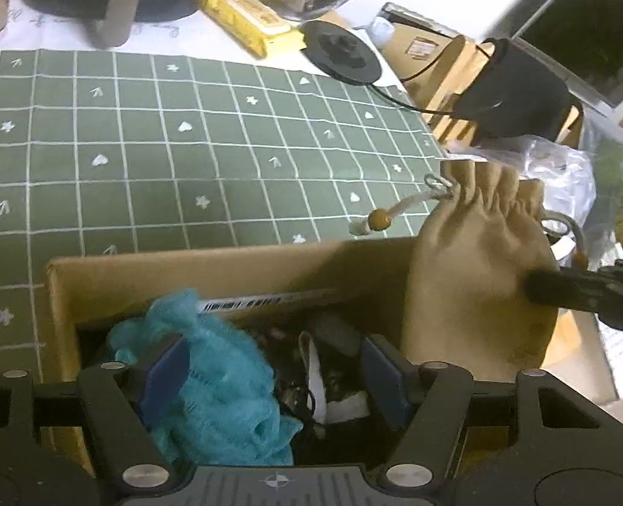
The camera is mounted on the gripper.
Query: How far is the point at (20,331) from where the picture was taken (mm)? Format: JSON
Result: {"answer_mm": 288}
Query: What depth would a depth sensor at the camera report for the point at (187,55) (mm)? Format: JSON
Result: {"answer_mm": 515}
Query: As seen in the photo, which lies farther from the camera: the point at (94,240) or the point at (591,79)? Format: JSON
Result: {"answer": "point at (591,79)"}
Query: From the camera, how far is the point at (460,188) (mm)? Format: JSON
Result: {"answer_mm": 240}
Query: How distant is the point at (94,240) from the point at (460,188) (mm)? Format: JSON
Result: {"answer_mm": 295}
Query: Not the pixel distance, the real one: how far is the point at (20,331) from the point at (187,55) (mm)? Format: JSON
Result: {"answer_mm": 395}
